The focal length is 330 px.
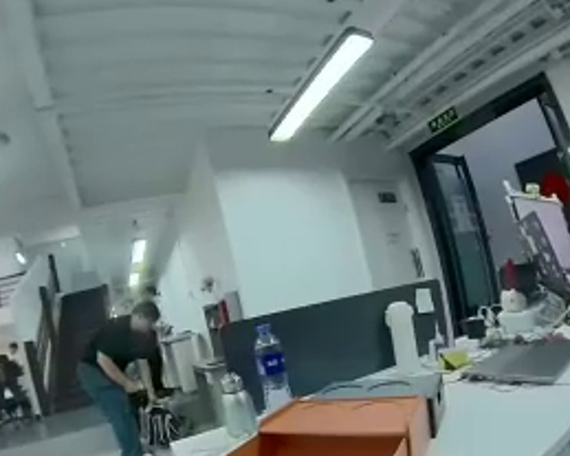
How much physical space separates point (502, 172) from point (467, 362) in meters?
3.61

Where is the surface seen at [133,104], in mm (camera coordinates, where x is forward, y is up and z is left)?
(2361, 955, 1046)

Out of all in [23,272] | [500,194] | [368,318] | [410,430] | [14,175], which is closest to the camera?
[410,430]

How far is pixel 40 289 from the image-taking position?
323.1 cm

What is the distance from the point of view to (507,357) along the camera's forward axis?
77.7cm

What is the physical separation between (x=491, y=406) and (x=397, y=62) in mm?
3033

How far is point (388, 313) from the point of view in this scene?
95.1 centimetres

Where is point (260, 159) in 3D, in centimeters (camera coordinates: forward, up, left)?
(327.9, 64.4, 21.6)

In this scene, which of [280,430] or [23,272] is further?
[23,272]

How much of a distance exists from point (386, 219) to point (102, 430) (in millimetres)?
3938

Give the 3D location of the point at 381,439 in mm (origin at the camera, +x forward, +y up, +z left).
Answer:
(363, -253, -135)

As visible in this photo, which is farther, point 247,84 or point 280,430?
point 247,84

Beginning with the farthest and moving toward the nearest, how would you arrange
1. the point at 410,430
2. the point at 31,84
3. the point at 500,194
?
the point at 500,194 > the point at 31,84 > the point at 410,430

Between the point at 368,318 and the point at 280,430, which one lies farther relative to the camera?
the point at 368,318

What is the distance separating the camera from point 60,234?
3.55 m

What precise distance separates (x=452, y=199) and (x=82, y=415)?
5.21 m

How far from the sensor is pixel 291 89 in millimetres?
3012

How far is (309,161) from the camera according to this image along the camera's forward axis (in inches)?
139.33

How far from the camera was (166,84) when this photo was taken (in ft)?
8.02

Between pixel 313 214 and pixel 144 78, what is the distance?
1874 mm

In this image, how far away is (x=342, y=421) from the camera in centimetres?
43.6

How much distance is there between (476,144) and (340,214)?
6.505 ft

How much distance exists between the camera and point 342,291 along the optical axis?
10.624ft
